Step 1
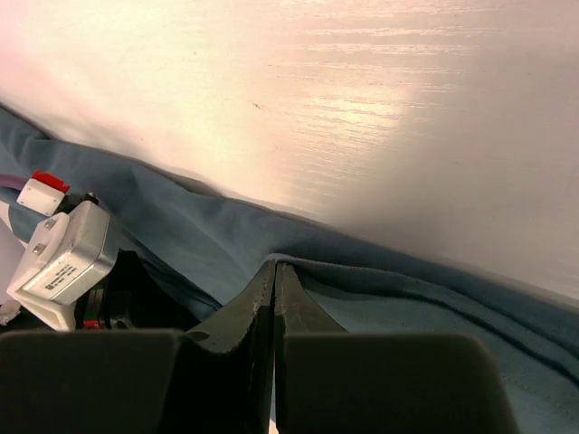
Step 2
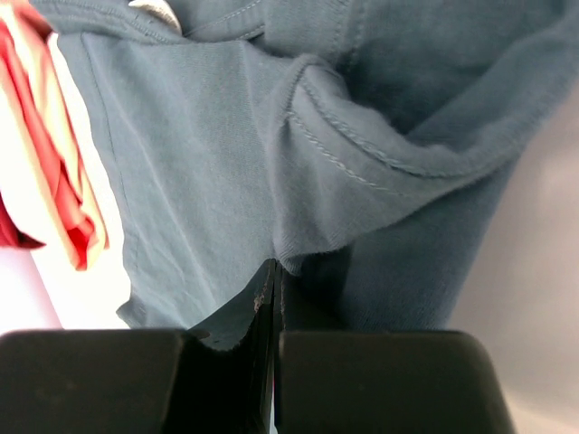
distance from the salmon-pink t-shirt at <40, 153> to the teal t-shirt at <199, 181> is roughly 20.2 centimetres
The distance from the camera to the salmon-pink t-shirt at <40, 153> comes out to 29.4 centimetres.
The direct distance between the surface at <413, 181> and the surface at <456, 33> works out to 3.9 centimetres.
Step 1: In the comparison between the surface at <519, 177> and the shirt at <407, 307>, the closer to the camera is the surface at <519, 177>.
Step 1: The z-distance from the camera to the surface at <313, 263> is 13.7 centimetres.
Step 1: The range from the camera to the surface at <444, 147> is 9.1 centimetres.
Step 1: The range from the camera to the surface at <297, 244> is 14.5 centimetres.
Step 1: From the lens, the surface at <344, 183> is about 11.7 centimetres away.
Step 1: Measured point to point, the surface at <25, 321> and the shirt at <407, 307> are 23.2 centimetres apart.
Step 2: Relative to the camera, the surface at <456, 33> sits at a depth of 9.1 centimetres.
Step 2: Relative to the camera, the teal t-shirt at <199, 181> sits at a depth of 17.8 centimetres.
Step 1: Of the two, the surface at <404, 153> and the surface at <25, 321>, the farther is the surface at <25, 321>.
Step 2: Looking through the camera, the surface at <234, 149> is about 15.4 centimetres away.
